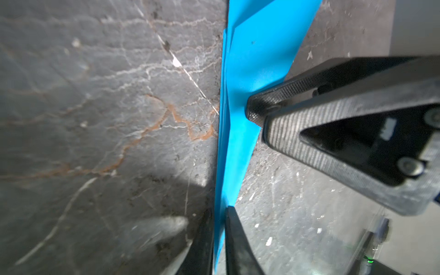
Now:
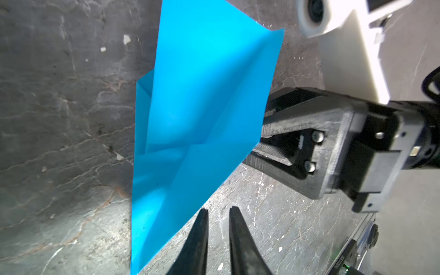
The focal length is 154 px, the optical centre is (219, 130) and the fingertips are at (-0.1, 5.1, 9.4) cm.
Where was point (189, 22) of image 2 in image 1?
out of view
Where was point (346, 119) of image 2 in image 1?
out of view
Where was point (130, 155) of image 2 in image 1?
[189, 65]
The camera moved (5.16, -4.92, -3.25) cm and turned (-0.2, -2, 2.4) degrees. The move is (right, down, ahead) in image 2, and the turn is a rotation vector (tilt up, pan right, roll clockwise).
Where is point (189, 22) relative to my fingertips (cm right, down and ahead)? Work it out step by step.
In image 1: out of view, so can't triangulate
Estimated depth ≈ 10.0 cm
Right of the camera ≈ -2.0 cm
Down from the camera ≈ -6.6 cm
Offset = (right, down, depth) - fingertips = (-2.0, -6.6, 10.0) - (-0.1, 5.1, 9.4) = (-1.9, -11.7, 0.6) cm
Would closing now pinch that exact spot? no
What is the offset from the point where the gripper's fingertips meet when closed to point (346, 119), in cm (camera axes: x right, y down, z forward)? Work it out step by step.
In image 1: out of view, so can't triangulate
Estimated depth ≈ 8.7 cm
Right of the camera = (x - centre x) * depth / focal length = (346 - 219) * 8.7 / 154 = 7.2 cm
Down from the camera = (y - centre y) * depth / focal length = (119 - 130) * 8.7 / 154 = -0.6 cm
Offset = (right, down, depth) - fingertips = (7.2, -0.6, 8.7) - (-0.1, 5.1, 9.4) = (7.3, -5.7, -0.7) cm
Would closing now pinch that exact spot? no
